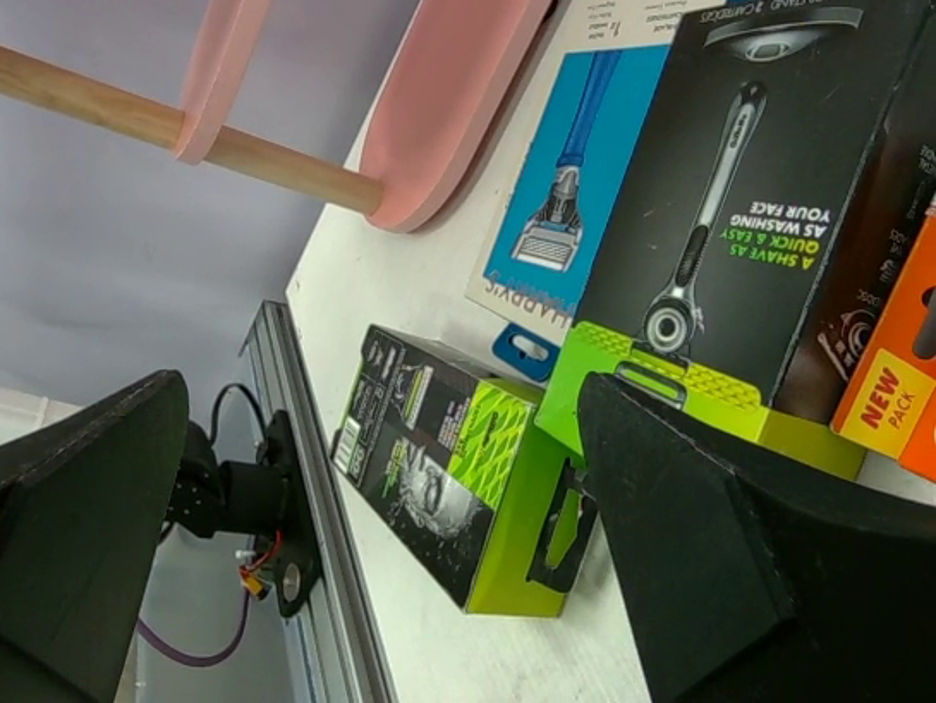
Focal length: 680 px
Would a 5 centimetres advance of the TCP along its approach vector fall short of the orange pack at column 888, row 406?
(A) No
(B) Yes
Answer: A
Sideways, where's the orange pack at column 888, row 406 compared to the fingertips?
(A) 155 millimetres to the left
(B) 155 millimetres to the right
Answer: B
